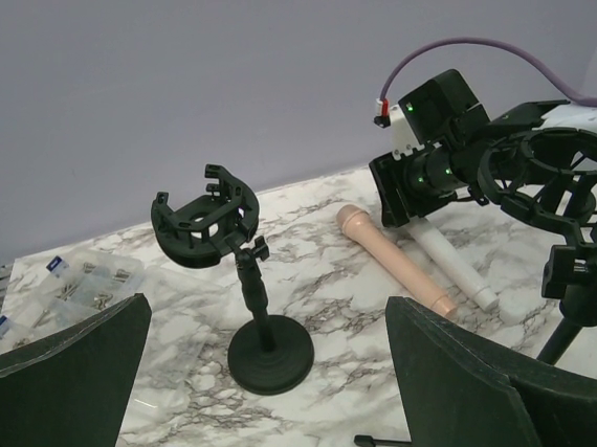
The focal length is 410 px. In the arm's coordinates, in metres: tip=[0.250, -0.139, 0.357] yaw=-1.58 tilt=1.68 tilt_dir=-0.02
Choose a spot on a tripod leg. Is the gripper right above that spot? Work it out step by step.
Tripod leg: at (568, 330)
Spot straight below the gripper: below the image
Error right in the image ≈ 0.155 m
Error up in the image ≈ 0.038 m
Image right, in the arm's axes = (cos(yaw), sin(yaw)) = (cos(-1.58), sin(-1.58)) = (-0.009, -1.000)
Image up, in the arm's axes = (-sin(yaw), cos(yaw)) = (1.000, -0.009)
Move = error right × image right + error up × image up = 0.155 × (-0.009, -1.000) + 0.038 × (1.000, -0.009) = (0.037, -0.155) m
New position = tip + move = (0.250, -0.139) + (0.037, -0.155) = (0.287, -0.294) m
Distance to move = √(0.037² + (-0.155)²) = 0.159 m
Lined up (within 0.02 m)? 0.159 ≥ 0.02, so no
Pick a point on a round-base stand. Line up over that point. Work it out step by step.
Round-base stand: at (265, 372)
Spot straight below the gripper: below the image
Error right in the image ≈ -0.049 m
Error up in the image ≈ 0.163 m
Image right, in the arm's axes = (cos(yaw), sin(yaw)) = (cos(-1.58), sin(-1.58)) = (-0.009, -1.000)
Image up, in the arm's axes = (-sin(yaw), cos(yaw)) = (1.000, -0.009)
Move = error right × image right + error up × image up = -0.049 × (-0.009, -1.000) + 0.163 × (1.000, -0.009) = (0.163, 0.048) m
New position = tip + move = (0.250, -0.139) + (0.163, 0.048) = (0.413, -0.091) m
Distance to move = √(0.163² + 0.048²) = 0.170 m
Lined up already (within 0.02 m)? 0.170 ≥ 0.02, so no
